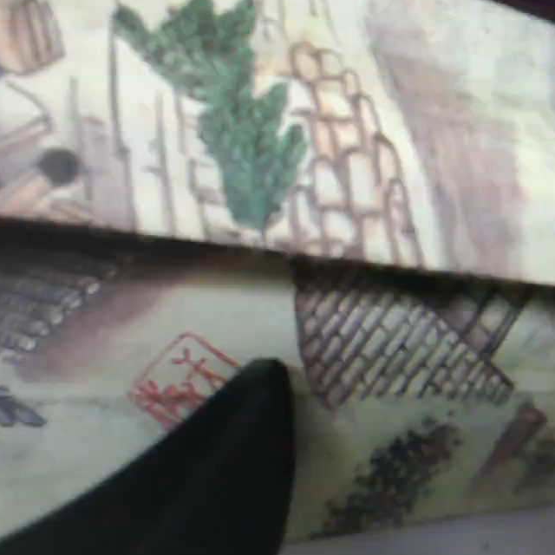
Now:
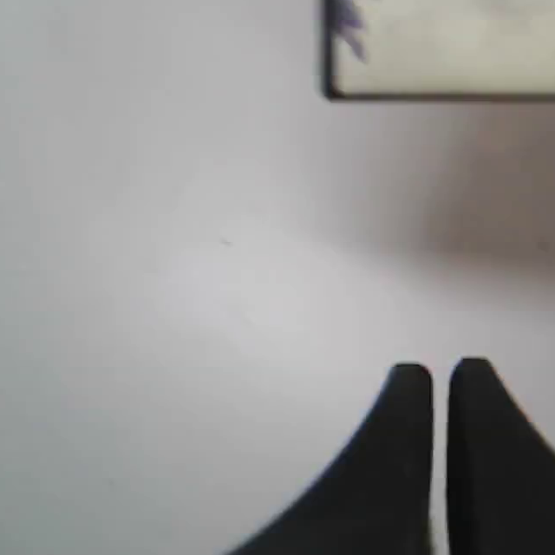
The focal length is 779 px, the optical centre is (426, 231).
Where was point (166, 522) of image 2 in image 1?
out of view
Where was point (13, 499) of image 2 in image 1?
out of view
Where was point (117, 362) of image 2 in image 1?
out of view
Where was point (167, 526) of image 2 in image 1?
out of view
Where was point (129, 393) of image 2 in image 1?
out of view
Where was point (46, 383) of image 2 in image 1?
out of view
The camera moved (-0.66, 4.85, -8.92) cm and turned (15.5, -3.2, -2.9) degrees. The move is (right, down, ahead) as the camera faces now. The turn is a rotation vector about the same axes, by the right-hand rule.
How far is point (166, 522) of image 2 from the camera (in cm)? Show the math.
Match in image 1: out of view, so can't triangulate
Depth: about 18.0 cm
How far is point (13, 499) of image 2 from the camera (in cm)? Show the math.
Match in image 1: out of view, so can't triangulate
Depth: about 17.9 cm
